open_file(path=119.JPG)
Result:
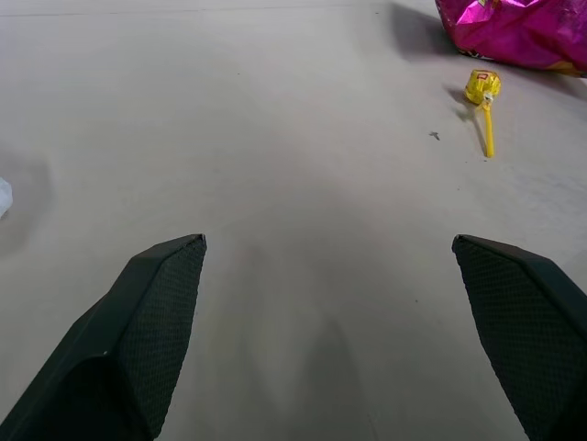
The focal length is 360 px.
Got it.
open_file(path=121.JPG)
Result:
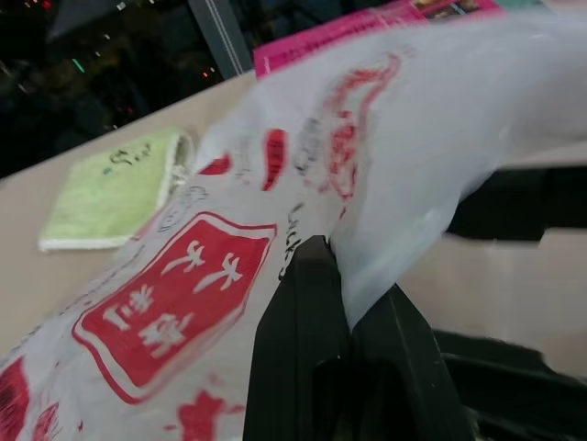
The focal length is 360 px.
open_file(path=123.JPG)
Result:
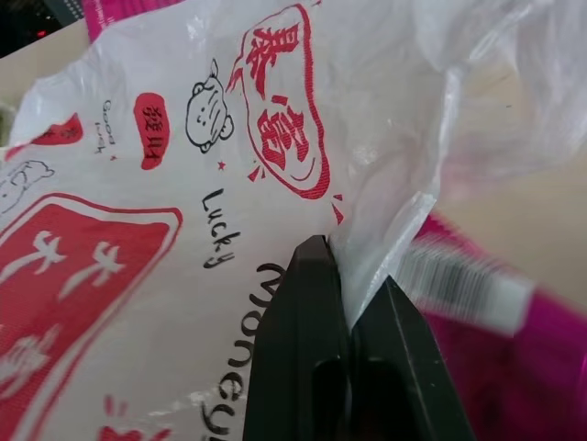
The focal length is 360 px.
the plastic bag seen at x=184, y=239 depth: 13 centimetres
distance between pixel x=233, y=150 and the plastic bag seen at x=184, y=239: 4 centimetres
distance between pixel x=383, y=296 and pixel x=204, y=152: 11 centimetres
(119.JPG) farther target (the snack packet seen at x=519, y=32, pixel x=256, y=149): the snack packet seen at x=519, y=32
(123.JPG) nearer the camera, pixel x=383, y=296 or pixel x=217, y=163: pixel x=383, y=296
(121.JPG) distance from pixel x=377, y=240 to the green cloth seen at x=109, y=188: 37 centimetres
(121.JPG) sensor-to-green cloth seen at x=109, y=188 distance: 37 centimetres
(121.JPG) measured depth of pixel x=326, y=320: 6 centimetres
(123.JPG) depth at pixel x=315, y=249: 8 centimetres
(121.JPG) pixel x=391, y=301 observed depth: 6 centimetres
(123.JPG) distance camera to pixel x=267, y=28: 14 centimetres
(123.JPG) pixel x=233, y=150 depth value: 14 centimetres
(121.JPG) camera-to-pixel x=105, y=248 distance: 34 centimetres
